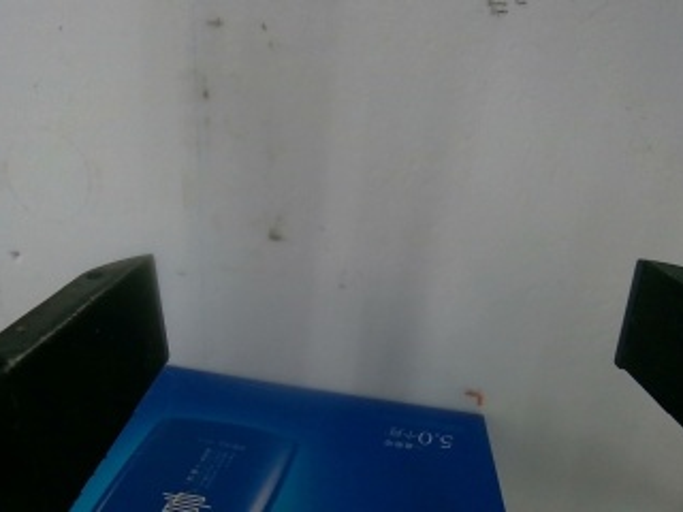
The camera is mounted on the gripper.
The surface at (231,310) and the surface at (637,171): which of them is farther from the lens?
the surface at (231,310)
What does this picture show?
A blue printed box lies on a scuffed white surface, with two dark gripper jaws at the left and right edges.
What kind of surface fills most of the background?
It is a plain whitish surface with dark smudges and specks.
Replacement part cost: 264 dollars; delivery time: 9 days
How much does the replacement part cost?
264 dollars
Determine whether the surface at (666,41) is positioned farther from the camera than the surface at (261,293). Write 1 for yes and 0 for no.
0
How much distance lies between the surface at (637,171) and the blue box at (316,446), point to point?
19.1 centimeters
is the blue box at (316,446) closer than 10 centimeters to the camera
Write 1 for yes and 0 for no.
0
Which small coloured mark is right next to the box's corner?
A small orange-red corner mark
